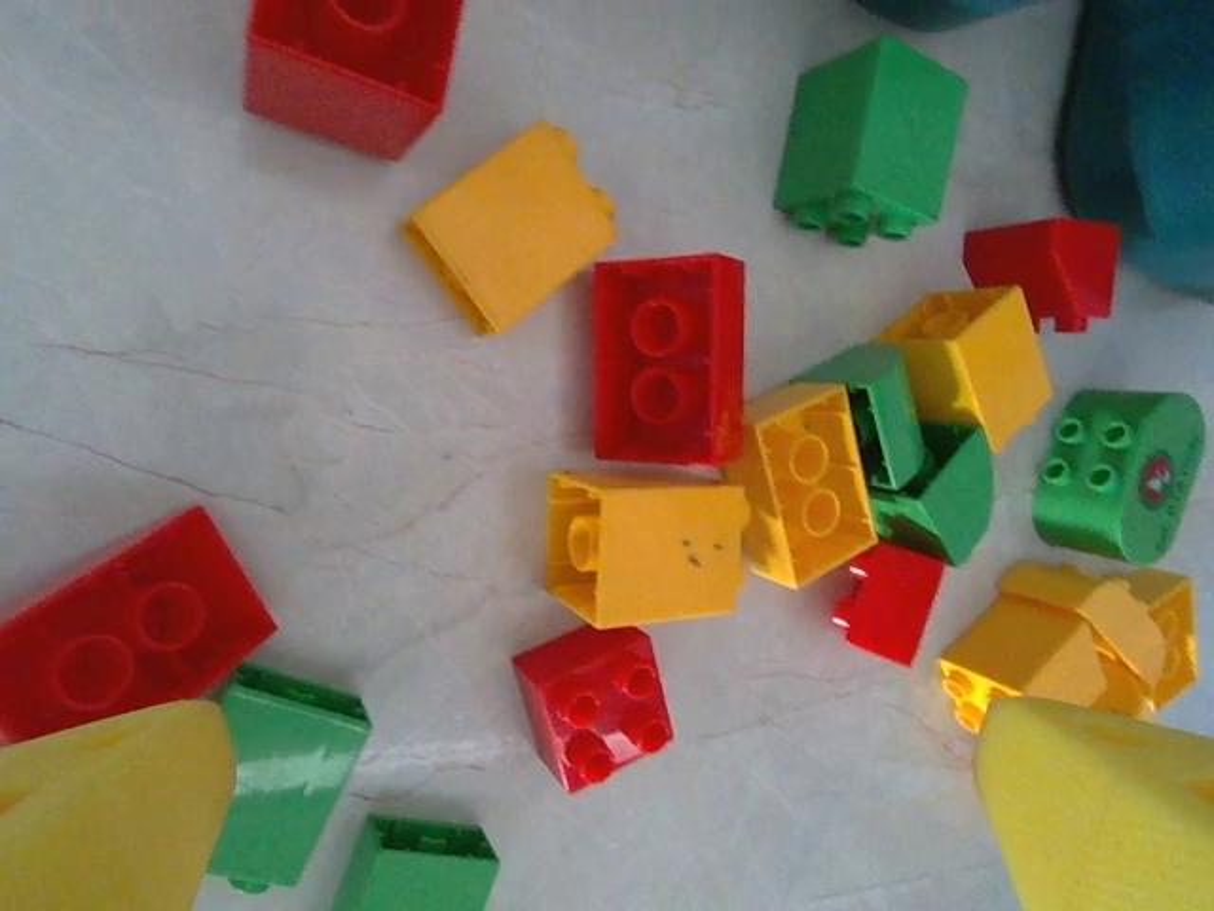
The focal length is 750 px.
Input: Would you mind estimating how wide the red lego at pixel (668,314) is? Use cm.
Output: I'd say 3.5 centimeters.
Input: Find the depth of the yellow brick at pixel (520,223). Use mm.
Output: Around 163 millimeters.
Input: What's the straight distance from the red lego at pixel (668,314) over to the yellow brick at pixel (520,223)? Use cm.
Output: approx 4.0 centimeters
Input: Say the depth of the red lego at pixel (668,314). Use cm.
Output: Maybe 17.4 centimeters.
